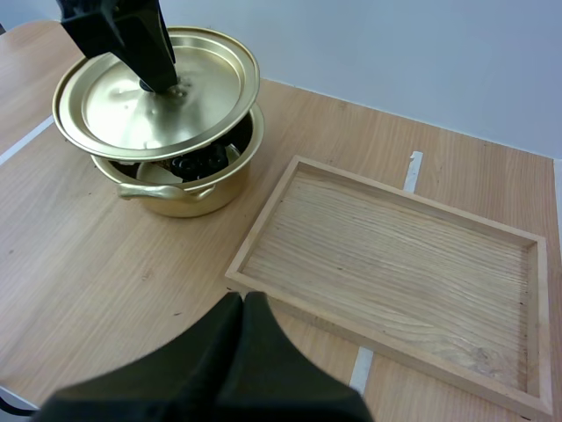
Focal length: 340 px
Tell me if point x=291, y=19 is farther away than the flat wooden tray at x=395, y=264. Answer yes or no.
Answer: yes
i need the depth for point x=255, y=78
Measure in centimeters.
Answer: around 29.2 cm
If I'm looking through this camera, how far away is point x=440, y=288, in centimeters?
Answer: around 30.6 cm
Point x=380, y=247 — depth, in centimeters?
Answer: around 32.8 cm
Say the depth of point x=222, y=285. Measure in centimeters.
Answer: around 31.1 cm
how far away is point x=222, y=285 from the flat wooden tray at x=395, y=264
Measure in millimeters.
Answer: around 162 mm
